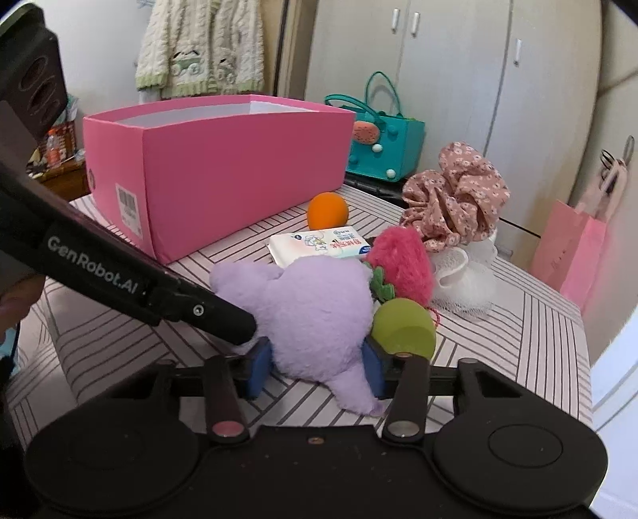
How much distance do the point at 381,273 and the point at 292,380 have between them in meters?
0.089

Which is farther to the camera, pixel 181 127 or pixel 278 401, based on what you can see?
pixel 181 127

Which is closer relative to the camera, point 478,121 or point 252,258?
point 252,258

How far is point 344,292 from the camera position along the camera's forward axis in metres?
0.147

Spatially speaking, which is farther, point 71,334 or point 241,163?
point 241,163

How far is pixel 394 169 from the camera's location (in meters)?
0.824

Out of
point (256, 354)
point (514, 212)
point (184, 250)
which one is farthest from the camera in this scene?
point (514, 212)

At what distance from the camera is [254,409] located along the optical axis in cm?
13.7

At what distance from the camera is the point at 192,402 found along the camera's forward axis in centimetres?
13.0

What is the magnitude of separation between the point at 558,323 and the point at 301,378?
0.270 m

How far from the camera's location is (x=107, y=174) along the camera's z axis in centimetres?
21.3

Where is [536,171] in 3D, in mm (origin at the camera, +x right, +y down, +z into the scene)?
(739, -352, 744)

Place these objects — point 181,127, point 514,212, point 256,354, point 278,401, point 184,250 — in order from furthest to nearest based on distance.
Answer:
point 514,212, point 184,250, point 181,127, point 278,401, point 256,354

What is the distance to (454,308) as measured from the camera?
21.8 centimetres

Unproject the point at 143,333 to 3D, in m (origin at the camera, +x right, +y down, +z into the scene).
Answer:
(-0.107, 0.035, 0.161)

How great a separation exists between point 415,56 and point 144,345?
1.078 metres

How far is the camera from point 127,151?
0.555ft

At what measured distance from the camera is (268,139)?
0.244 m

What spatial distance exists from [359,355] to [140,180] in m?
0.179

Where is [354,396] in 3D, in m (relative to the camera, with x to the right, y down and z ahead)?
(0.019, 0.059, 0.138)

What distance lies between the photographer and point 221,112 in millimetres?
396

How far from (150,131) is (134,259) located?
12.7cm

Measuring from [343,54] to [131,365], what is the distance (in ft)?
3.734
